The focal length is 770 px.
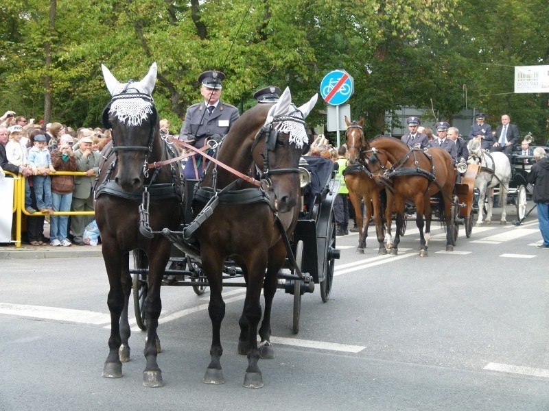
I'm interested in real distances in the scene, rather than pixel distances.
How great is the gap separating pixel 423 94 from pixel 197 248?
86.9ft

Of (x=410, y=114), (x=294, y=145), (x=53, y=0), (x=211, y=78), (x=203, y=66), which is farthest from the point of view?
(x=410, y=114)

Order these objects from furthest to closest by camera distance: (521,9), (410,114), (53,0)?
(410,114) → (521,9) → (53,0)

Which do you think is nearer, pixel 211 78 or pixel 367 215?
pixel 211 78

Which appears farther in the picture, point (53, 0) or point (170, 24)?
point (53, 0)

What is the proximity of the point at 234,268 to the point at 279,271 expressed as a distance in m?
0.47

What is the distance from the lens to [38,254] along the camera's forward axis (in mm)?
13039

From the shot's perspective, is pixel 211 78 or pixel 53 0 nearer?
pixel 211 78

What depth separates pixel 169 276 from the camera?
751cm

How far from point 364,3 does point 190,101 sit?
21.8 feet

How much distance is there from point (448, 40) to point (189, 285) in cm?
2706

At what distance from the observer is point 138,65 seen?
23203mm

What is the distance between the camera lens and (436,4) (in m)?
25.6

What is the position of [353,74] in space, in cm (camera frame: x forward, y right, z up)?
(2894, 295, 493)

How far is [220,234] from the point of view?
5.79 meters

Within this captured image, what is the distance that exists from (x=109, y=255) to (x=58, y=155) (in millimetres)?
8530

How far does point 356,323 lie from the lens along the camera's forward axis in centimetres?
806

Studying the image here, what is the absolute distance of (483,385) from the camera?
5.83 m

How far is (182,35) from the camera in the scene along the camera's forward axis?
23125 mm

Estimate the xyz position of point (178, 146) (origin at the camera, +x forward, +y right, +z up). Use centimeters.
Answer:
(750, -93, 57)

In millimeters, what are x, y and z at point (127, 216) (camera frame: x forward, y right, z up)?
(5789, -1106, -80)

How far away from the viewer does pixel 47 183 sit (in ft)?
45.2

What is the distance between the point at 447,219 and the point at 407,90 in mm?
17018
